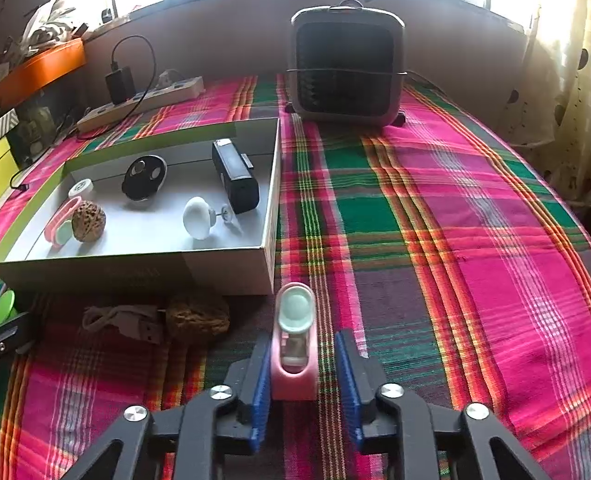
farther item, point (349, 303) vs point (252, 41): point (252, 41)
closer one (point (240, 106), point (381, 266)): point (381, 266)
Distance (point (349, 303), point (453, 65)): 63.1 cm
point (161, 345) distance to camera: 12.7 cm
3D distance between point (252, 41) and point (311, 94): 34.7 cm
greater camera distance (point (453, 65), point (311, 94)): point (453, 65)
